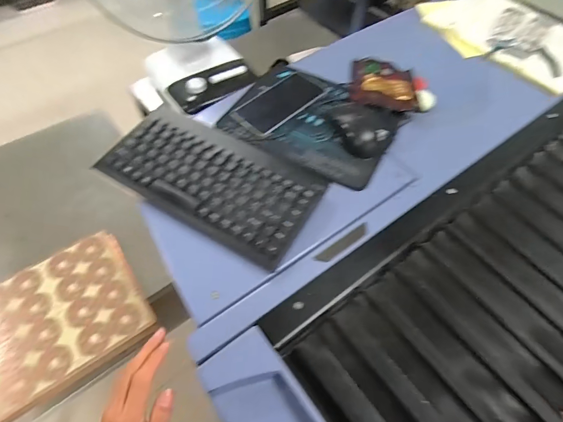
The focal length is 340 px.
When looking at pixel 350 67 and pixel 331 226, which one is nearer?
pixel 331 226

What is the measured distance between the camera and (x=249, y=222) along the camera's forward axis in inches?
16.76

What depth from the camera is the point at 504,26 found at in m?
0.687

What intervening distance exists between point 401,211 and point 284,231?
0.551ft

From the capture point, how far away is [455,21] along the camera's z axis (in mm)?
719

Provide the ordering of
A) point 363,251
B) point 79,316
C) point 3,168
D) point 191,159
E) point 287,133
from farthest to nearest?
point 3,168 → point 79,316 → point 287,133 → point 191,159 → point 363,251

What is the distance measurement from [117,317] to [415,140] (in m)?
0.602

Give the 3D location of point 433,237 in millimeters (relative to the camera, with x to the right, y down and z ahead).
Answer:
(200, 34, 453)

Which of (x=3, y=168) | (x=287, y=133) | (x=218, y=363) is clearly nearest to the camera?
(x=218, y=363)

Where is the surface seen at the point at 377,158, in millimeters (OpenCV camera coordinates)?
(144, -78, 514)

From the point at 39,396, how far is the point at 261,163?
0.529 m

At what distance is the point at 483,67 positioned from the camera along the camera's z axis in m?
0.643

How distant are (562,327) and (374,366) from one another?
0.737 feet

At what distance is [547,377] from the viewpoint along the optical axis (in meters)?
0.358

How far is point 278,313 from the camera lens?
0.388m

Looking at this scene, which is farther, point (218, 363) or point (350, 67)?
point (350, 67)

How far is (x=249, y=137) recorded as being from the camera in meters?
0.527

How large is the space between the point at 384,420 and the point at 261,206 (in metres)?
0.271

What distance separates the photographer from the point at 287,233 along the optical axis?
0.419 meters

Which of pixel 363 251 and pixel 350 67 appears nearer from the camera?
pixel 363 251

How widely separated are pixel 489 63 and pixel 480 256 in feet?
1.358

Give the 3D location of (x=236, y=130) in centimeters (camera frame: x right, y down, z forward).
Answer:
(-7.1, -12.7, 54.2)

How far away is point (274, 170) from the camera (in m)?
0.465
